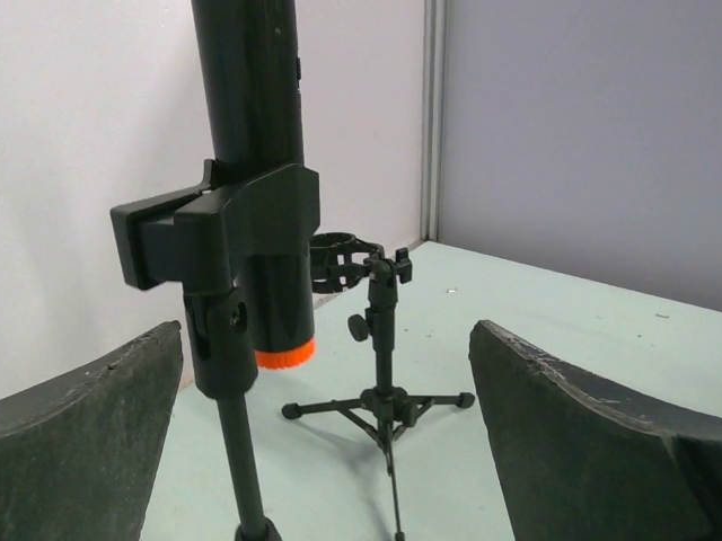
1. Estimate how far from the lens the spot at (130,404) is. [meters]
Its depth is about 0.107 m.
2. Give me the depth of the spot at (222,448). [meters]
Approximately 0.464 m.
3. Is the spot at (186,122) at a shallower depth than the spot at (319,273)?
No.
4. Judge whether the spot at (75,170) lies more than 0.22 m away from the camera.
Yes.
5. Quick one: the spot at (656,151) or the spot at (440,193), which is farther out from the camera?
The spot at (440,193) is deeper.
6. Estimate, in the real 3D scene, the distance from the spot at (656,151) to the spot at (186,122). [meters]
Around 0.628 m.
